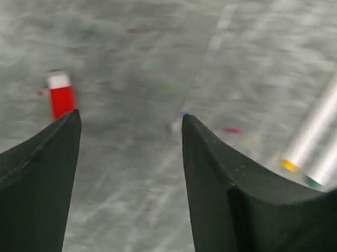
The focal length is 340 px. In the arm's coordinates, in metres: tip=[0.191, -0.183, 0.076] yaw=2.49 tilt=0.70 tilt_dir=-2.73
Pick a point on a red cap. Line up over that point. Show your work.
Red cap: pixel (61, 98)
Spot straight below the gripper: (94, 79)
Error right in the image ≈ -0.022 m
Error up in the image ≈ -0.007 m
Image right, in the arm's axes = (cos(yaw), sin(yaw)) = (cos(2.49), sin(2.49)) = (-0.795, 0.606)
Image up, in the arm's axes = (-sin(yaw), cos(yaw)) = (-0.606, -0.795)
Move = error right × image right + error up × image up = -0.022 × (-0.795, 0.606) + (-0.007) × (-0.606, -0.795) = (0.022, -0.008) m
Target = tip + move = (0.191, -0.183) + (0.022, -0.008) = (0.213, -0.191) m
Length of the move = √(0.022² + (-0.008)²) = 0.023 m
Already lined up (within 0.02 m)? 0.023 ≥ 0.02, so no
